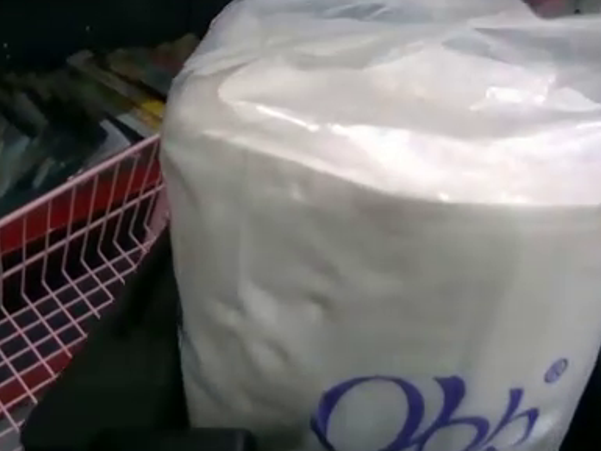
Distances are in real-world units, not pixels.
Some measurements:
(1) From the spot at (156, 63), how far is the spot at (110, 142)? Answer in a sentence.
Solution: The vector from the spot at (156, 63) to the spot at (110, 142) has a length of 22.7 centimetres.
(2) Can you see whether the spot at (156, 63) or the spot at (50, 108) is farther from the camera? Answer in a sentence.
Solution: Of the spot at (156, 63) and the spot at (50, 108), the more distant from the viewpoint is the spot at (156, 63).
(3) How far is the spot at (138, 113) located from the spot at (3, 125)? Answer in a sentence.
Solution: The direct distance between the spot at (138, 113) and the spot at (3, 125) works out to 20.7 centimetres.
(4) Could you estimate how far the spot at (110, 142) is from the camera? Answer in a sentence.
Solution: Measured from the camera, the spot at (110, 142) is 84.3 centimetres away.
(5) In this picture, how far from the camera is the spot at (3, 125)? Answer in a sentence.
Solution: The camera depth at the spot at (3, 125) is 77.9 centimetres.
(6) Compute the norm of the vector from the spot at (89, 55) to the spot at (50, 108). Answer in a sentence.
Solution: The spot at (89, 55) and the spot at (50, 108) sit about 16.4 centimetres from each other.
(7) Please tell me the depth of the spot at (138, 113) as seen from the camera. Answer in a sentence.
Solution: The z-distance from the camera to the spot at (138, 113) is 90.1 centimetres.
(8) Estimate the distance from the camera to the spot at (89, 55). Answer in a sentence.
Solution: The picture puts the spot at (89, 55) at a depth of 94.5 centimetres.
